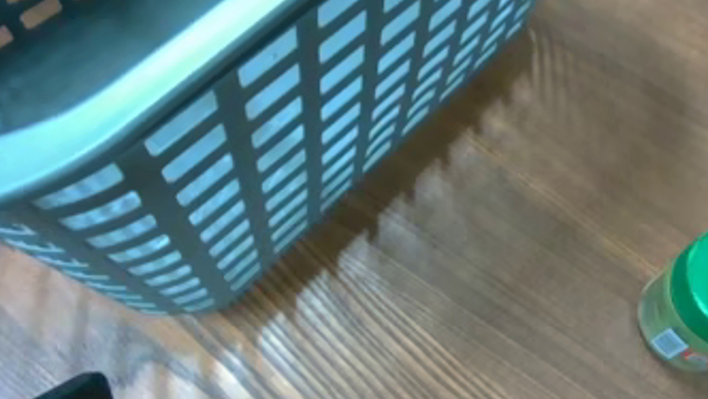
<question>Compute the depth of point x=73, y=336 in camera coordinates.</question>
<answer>It's roughly 44.2 cm from the lens.</answer>
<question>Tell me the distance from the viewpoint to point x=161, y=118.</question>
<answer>Its depth is about 18.4 cm.</answer>
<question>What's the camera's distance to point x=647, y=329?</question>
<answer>41.4 cm or so.</answer>
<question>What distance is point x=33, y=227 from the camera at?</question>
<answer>24.4 cm, roughly.</answer>
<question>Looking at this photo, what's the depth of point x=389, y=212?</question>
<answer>Looks like 47.1 cm.</answer>
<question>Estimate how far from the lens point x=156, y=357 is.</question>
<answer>That's 43.4 cm.</answer>
